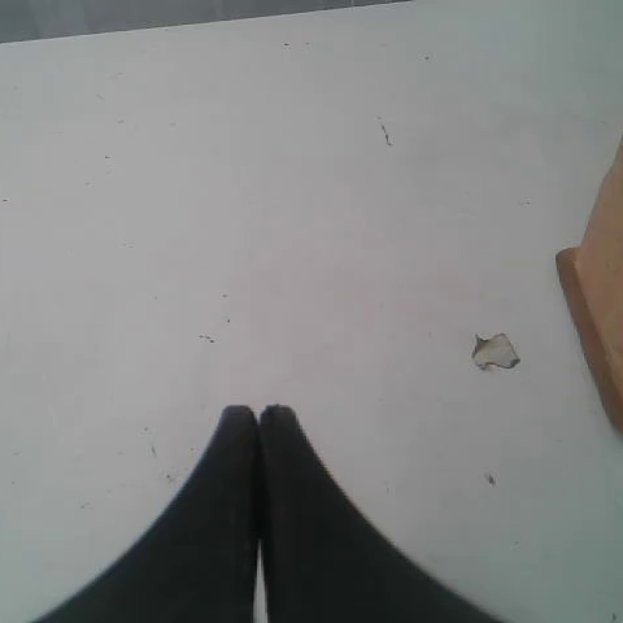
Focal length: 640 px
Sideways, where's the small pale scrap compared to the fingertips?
Right 114 mm.
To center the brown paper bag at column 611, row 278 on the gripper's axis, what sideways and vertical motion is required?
Right 153 mm; down 23 mm.
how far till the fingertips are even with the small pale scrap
About 171 mm.
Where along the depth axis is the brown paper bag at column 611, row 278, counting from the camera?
About 275 mm.
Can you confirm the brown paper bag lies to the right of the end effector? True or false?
True.
